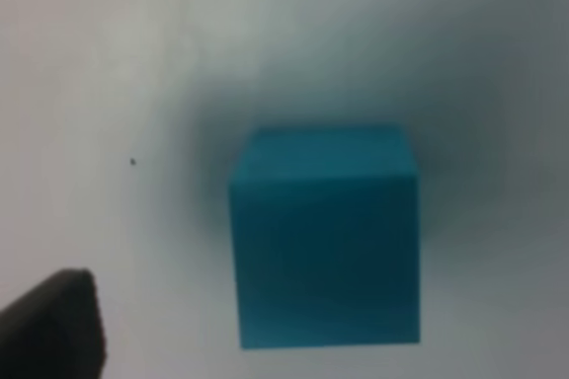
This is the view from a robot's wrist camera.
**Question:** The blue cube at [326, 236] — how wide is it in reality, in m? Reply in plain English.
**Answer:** The estimated width of the blue cube at [326, 236] is 0.038 meters.

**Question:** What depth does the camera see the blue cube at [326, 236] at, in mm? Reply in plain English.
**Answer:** Seen from the camera, the blue cube at [326, 236] lies at a depth of 126 millimeters.

